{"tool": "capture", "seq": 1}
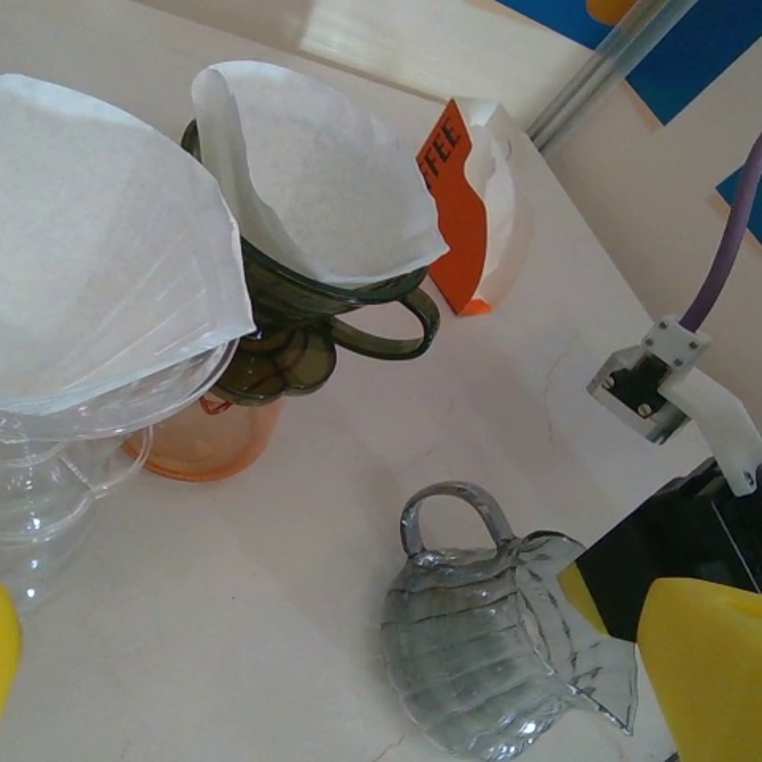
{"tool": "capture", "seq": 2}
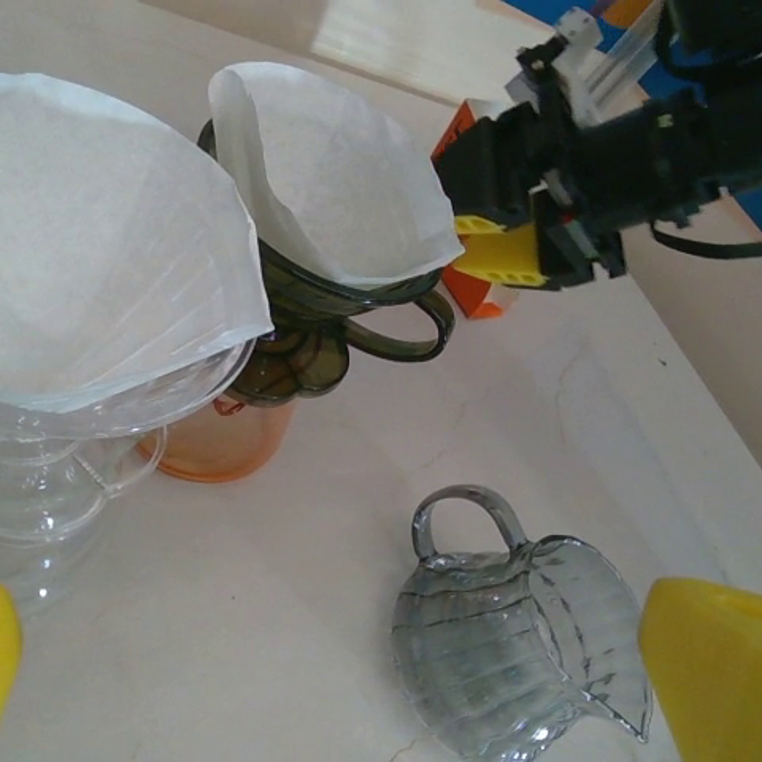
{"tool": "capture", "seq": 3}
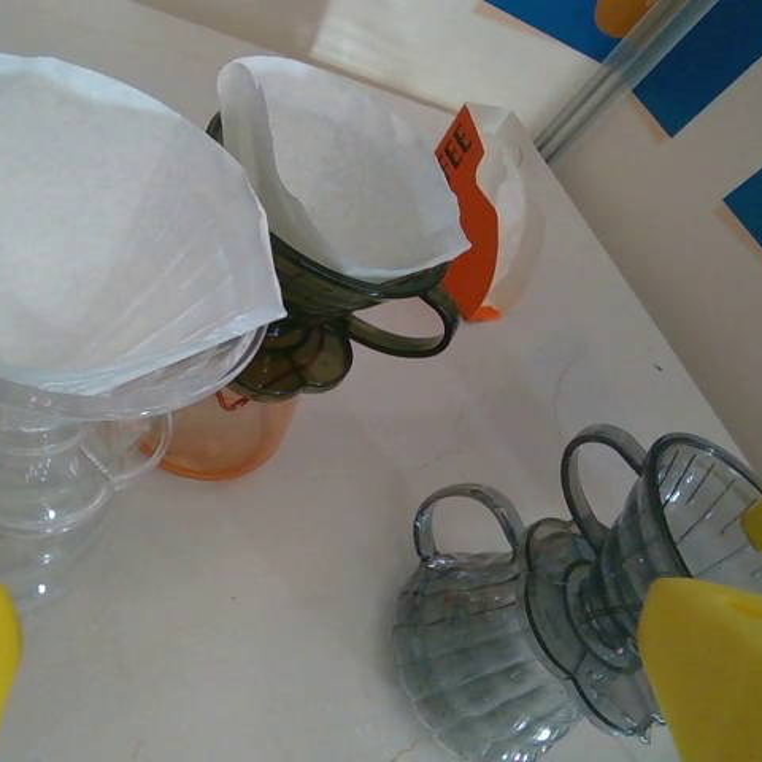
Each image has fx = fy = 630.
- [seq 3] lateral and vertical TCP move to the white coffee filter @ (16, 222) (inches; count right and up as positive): [-3.4, 1.4]
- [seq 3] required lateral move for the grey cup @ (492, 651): right
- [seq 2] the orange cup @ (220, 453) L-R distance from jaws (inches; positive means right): -2.2
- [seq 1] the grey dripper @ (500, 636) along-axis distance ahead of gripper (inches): 5.0
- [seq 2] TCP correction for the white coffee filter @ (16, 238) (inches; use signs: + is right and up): [-3.5, 1.3]
